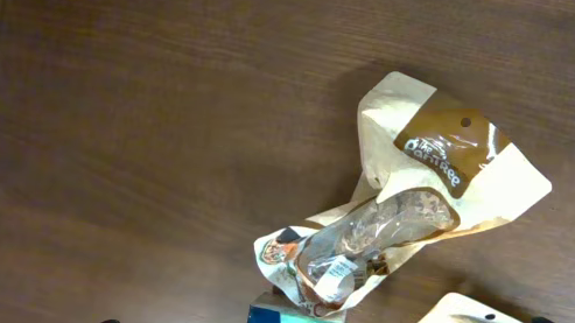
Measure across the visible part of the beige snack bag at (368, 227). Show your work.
True span: about 20.2 cm
Edge pixels: (292, 300), (484, 118)
Span in pixels = sqrt((484 - 292)^2 + (300 - 118)^2) = 265 px
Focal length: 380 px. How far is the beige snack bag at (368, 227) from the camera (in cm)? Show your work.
Distance from the camera = focal length * true span / span in pixels = 380 * 20.2 / 265 = 29.0 cm
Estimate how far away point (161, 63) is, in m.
0.357
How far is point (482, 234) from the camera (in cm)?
32.3
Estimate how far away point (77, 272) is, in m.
0.364
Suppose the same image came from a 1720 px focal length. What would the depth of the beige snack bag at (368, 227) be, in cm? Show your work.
Distance from the camera = focal length * true span / span in pixels = 1720 * 20.2 / 265 = 131.1 cm
